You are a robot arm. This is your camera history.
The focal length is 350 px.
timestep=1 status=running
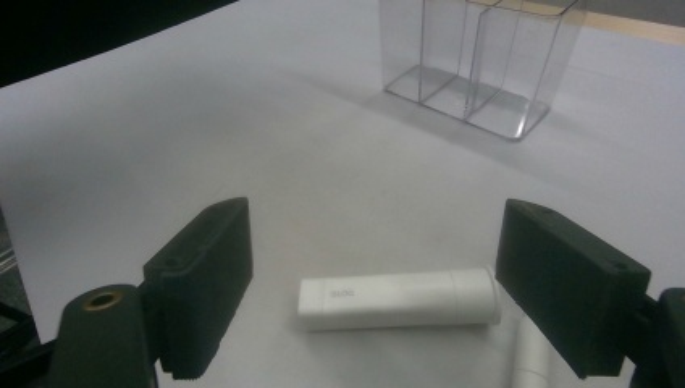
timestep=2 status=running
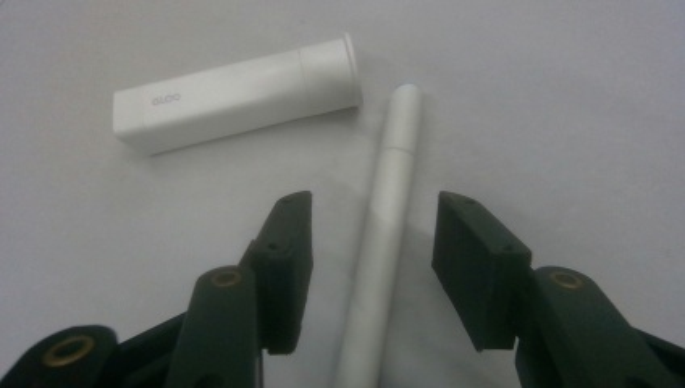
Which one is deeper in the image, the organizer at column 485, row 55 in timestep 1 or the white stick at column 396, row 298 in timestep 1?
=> The organizer.
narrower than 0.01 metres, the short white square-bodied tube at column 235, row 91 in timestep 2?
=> No.
